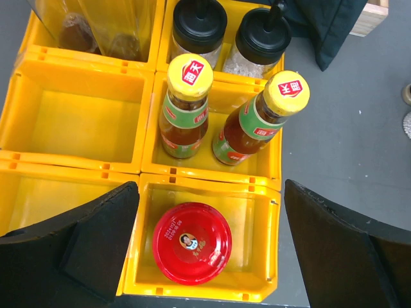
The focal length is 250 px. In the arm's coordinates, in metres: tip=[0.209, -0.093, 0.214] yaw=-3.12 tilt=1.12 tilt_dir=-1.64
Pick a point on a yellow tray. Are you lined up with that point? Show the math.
Yellow tray: at (77, 166)
Spot straight below the gripper: (186, 202)
Offset right in the picture: about -0.118 m
Offset up in the picture: about 0.033 m
Picture right, in the arm's axes = (cos(yaw), sin(yaw)) = (cos(-3.12), sin(-3.12)) = (-1.000, -0.022)
Picture up, in the arm's axes = (-sin(yaw), cos(yaw)) = (0.022, -1.000)
Move = offset right * picture right + offset up * picture up = -0.118 * (-1.000, -0.022) + 0.033 * (0.022, -1.000) = (0.119, -0.030) m
New position = tip + move = (0.209, -0.093) + (0.119, -0.030) = (0.328, -0.123) m
Length of the move = sqrt(0.119^2 + (-0.030)^2) = 0.123 m
Lined up (within 0.02 m)? 0.123 >= 0.02, so no
